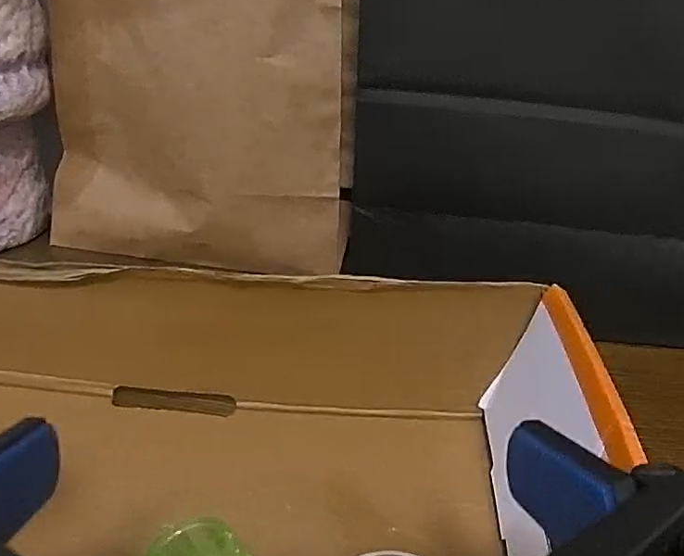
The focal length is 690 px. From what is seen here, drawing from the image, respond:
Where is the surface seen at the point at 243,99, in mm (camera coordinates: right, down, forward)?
(-57, -105, 393)

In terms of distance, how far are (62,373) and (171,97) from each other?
184 millimetres

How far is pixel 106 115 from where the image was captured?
427mm

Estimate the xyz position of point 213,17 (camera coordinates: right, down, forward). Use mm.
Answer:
(-74, -153, 380)

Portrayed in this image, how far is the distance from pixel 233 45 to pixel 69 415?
0.744 feet

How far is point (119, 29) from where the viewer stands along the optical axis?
398mm

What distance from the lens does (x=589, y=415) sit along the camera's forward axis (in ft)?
0.704

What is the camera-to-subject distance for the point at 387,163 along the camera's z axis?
1.168ft

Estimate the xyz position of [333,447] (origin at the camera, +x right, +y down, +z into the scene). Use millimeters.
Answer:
(-3, 72, 289)

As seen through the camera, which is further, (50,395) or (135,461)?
(50,395)

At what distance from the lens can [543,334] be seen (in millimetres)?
267

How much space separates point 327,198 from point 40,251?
0.208 m

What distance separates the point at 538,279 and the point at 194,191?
0.213 metres

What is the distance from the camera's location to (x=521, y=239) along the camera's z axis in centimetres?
36.0

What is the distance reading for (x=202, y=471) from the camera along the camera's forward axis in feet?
0.896

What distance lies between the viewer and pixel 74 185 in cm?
45.0

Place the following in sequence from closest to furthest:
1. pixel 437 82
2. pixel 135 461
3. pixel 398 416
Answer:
1. pixel 135 461
2. pixel 398 416
3. pixel 437 82

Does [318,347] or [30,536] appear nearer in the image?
[30,536]

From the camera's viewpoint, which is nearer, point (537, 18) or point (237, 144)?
point (537, 18)

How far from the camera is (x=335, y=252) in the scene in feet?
1.383

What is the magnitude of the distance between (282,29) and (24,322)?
0.217 m

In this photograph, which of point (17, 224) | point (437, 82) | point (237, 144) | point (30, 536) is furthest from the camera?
point (17, 224)

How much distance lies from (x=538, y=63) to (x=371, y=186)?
109 mm
